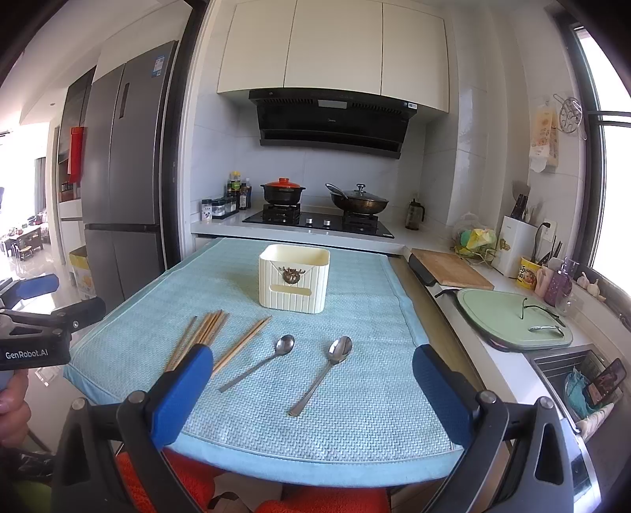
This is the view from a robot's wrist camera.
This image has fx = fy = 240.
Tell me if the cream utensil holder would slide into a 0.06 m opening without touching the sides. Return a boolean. False
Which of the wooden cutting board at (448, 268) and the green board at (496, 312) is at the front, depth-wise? green board
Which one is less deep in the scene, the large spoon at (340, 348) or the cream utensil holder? large spoon
